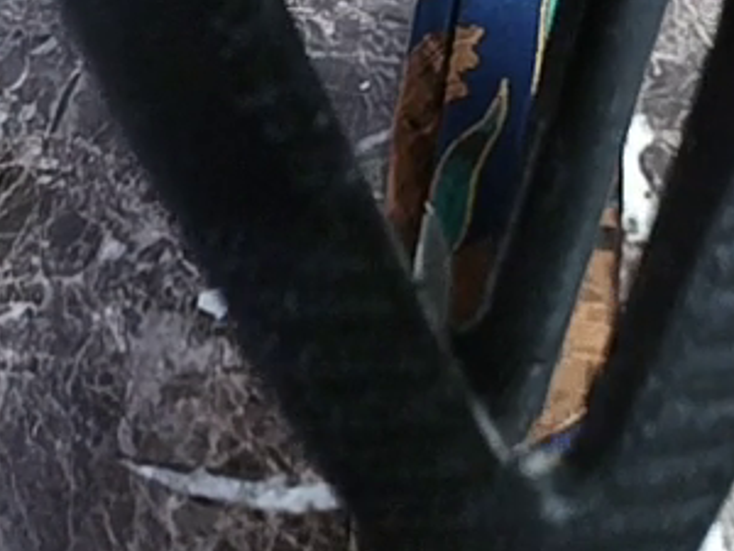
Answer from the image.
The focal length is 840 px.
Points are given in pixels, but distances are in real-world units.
Measured point to point, the point at column 226, row 96 and the point at column 439, row 192 are 0.098 m apart.
Along the camera's viewing axis, the point at column 89, row 464 is 0.129 m out.
The camera depth at the point at column 199, row 385 is 0.134 m.
Weighing the point at column 267, row 432 against the point at column 106, row 209 for camera distance, the nearer is the point at column 267, row 432.
The z-distance from the camera to the point at column 240, row 522 is 0.121 m.
Compared with the point at column 226, row 96, the point at column 439, row 192 is farther from the lens by 0.096 m.
